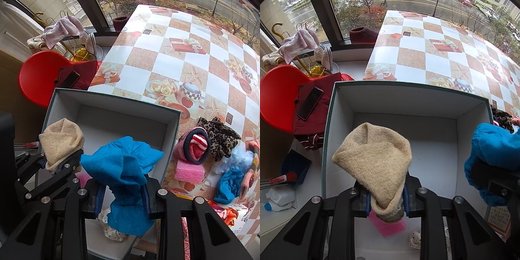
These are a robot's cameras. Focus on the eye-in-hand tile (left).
How far are the red striped sock roll located at (197, 146) and the leopard scrunchie located at (219, 136) from each other? Answer in a sentence. -> The leopard scrunchie located at (219, 136) lies at a distance from the red striped sock roll located at (197, 146) of about 7 cm.
Please tell me whether the spot at (43, 147) or the leopard scrunchie located at (219, 136) is farther from the camera. Answer in a sentence. -> Seen from the camera, of the spot at (43, 147) and the leopard scrunchie located at (219, 136) the further one is the leopard scrunchie located at (219, 136).
Distance from the spot at (100, 56) to the spot at (43, 147)? Answer in a sentence. -> The distance from the spot at (43, 147) to the spot at (100, 56) is 100 cm.
